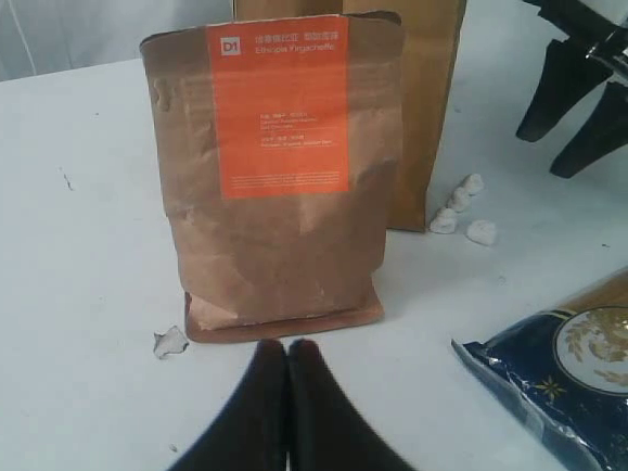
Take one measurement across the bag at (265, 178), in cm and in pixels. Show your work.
Actual size ≈ 12.4 cm
Opposite edges: (163, 191), (399, 162)
Size in the image = √((399 - 163)² + (191 - 162)²) = 238 px
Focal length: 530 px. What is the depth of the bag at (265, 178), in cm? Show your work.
Distance = focal length × actual size / size in the image = 530 × 12.4 / 238 = 27.6 cm
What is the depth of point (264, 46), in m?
0.251
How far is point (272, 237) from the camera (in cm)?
28.3
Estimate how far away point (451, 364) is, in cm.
31.2
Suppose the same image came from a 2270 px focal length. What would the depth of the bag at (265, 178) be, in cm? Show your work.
Distance = focal length × actual size / size in the image = 2270 × 12.4 / 238 = 118.3 cm
